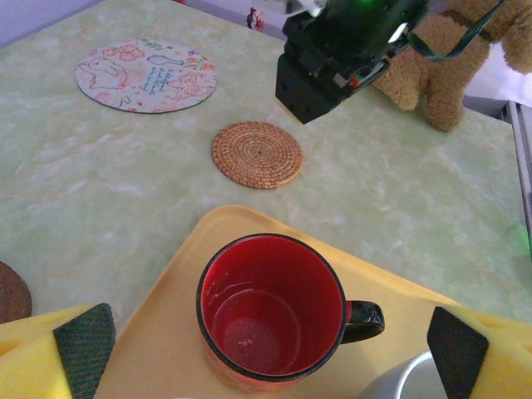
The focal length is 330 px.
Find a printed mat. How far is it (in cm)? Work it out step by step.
Position in the image: (146, 75)
Opposite edges: (75, 76), (216, 76)
Apparent size = 216 - 75 = 141 px
Real size: about 18.3 cm
Distance from the camera = focal length * real size / apparent size = 330 * 18.3 / 141 = 42.8 cm
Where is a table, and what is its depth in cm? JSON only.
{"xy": [416, 199], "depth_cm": 38.2}
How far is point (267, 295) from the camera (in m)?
0.271
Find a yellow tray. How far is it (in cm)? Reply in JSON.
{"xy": [170, 328], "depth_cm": 25.1}
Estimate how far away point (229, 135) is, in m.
0.392
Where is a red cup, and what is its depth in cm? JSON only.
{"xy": [268, 309], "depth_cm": 26.6}
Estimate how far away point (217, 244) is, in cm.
30.1
